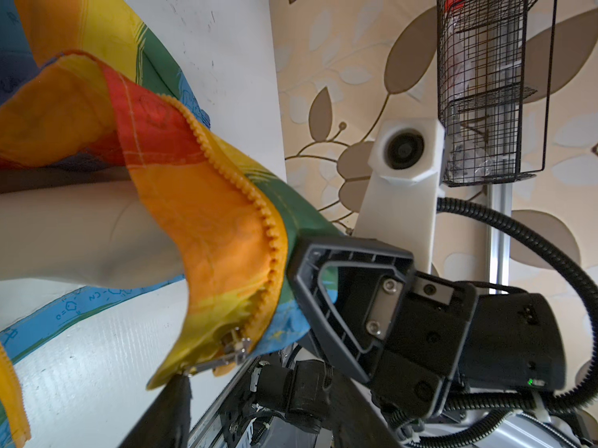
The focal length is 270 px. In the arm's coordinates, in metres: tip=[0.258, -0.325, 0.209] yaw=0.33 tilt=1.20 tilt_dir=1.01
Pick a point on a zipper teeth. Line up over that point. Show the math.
Zipper teeth: pixel (255, 325)
Going straight down, the gripper lands at: (2, 344)
Error right in the image ≈ -0.007 m (as if seen from straight overhead; perspective puts the point's pixel right of the landing spot)
Error up in the image ≈ 0.023 m
Image right, in the arm's axes = (cos(yaw), sin(yaw)) = (cos(0.33), sin(0.33)) = (0.946, 0.324)
Image up, in the arm's axes = (-sin(yaw), cos(yaw)) = (-0.324, 0.946)
Move = error right × image right + error up × image up = -0.007 × (0.946, 0.324) + 0.023 × (-0.324, 0.946) = (-0.014, 0.019) m
New position = tip + move = (0.258, -0.325) + (-0.014, 0.019) = (0.244, -0.306) m
Length of the move = √((-0.014)² + 0.019²) = 0.024 m
Lined up before moving (within 0.02 m)? 0.024 ≥ 0.02, so no
